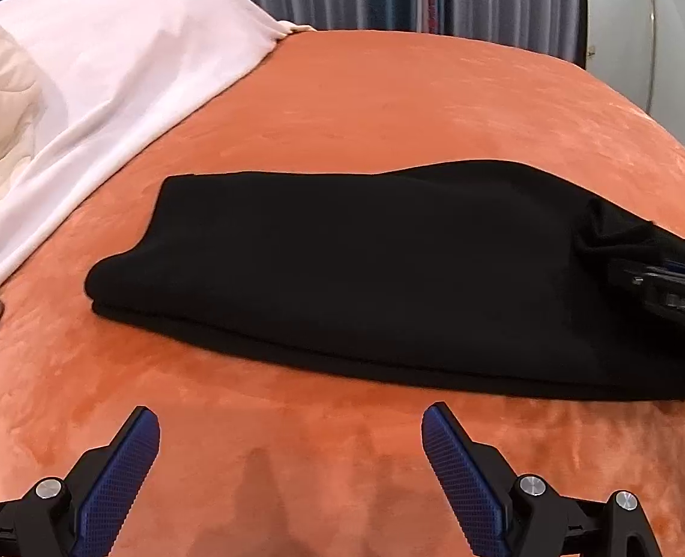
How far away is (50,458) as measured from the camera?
4.98 inches

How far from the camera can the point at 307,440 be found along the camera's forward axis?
148 millimetres

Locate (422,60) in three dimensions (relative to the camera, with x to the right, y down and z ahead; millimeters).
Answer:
(197, -492, 727)

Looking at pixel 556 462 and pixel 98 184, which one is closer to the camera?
pixel 556 462

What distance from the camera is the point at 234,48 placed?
25.37 inches

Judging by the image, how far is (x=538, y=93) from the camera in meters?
0.61

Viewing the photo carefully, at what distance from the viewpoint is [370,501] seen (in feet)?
0.42

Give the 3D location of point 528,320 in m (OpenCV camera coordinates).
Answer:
(0.101, 0.020, 0.182)

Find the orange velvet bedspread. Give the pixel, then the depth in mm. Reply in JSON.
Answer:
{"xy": [410, 106], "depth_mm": 465}

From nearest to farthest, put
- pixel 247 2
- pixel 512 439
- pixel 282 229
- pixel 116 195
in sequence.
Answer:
pixel 512 439
pixel 282 229
pixel 116 195
pixel 247 2

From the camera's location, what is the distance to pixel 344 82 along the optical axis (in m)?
0.56

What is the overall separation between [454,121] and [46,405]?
19.44 inches

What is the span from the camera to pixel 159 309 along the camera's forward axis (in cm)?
18.1

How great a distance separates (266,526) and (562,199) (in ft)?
0.99

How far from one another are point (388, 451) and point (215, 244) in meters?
0.15

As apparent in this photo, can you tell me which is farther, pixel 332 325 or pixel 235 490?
pixel 332 325

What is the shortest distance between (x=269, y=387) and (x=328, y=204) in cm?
12.8

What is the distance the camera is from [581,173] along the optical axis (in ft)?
1.14
